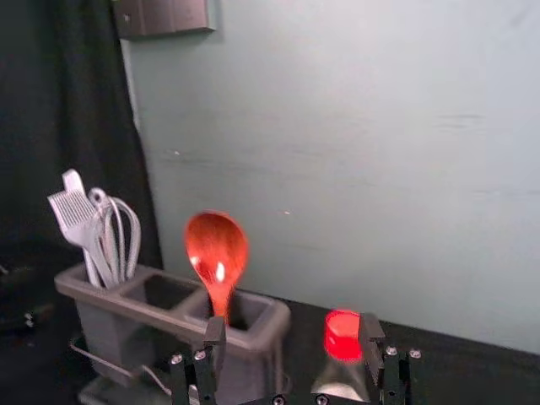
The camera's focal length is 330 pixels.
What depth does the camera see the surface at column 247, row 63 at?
30.3 in.
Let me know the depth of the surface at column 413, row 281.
30.8 in.
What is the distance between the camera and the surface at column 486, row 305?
28.9 in.
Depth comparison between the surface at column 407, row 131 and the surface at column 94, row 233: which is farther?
The surface at column 407, row 131.
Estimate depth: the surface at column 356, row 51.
26.7 in.
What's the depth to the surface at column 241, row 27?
29.4 in.
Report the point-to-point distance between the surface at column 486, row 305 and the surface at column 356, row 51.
24.4 in.
